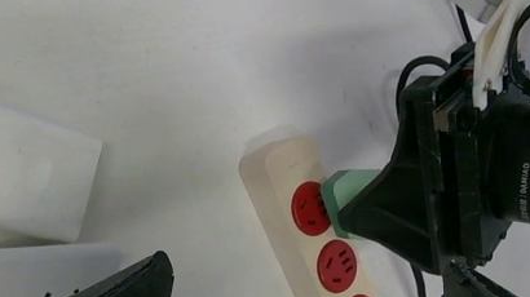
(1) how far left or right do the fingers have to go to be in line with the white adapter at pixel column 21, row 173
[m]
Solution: Left: 0.131 metres.
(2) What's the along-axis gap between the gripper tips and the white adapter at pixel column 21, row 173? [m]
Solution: 0.072 metres.
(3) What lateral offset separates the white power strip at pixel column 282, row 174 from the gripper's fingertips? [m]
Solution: Left: 0.024 metres.
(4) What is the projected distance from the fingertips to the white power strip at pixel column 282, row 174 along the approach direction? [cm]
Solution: 14.4 centimetres.
